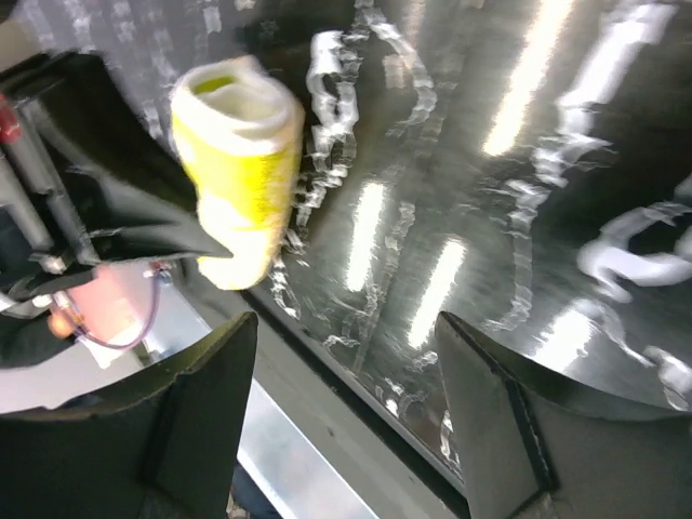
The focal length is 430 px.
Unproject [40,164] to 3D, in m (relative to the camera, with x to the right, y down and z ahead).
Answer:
(-0.144, -0.046, 0.194)

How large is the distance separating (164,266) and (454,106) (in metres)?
0.444

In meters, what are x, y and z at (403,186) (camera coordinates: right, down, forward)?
(0.022, -0.032, 0.176)

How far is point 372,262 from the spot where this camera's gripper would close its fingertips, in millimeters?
70

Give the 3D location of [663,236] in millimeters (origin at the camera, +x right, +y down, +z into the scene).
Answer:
(86, -8, 115)

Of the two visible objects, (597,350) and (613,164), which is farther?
(597,350)

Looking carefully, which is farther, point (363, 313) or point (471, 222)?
point (363, 313)

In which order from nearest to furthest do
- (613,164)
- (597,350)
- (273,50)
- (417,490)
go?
(613,164), (597,350), (273,50), (417,490)

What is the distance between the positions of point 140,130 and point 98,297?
2.791 ft

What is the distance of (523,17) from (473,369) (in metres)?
0.096

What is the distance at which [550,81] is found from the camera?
0.385 ft

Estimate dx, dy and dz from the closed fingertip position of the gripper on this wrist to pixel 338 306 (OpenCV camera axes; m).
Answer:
(-0.005, 0.007, 0.111)

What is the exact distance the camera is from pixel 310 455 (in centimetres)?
44.5

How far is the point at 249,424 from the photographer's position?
593 millimetres

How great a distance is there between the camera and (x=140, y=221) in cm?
23.1

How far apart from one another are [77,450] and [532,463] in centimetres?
6.9

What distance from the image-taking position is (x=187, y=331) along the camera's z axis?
0.592 metres

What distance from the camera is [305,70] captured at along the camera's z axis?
185 mm

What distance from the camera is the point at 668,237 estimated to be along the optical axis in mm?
114

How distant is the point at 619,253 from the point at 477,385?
64 millimetres

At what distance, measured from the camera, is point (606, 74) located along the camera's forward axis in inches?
4.23

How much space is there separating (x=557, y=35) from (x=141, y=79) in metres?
0.304

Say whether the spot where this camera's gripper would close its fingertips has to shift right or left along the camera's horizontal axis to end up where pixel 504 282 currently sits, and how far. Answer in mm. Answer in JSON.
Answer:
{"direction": "right", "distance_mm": 61}

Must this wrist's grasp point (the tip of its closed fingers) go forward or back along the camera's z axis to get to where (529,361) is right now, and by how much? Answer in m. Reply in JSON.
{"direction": "back", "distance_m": 0.053}

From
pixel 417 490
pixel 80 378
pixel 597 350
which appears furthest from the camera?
pixel 80 378

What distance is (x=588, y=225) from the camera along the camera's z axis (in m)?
0.129

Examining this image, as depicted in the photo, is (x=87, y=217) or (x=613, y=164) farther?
(x=87, y=217)
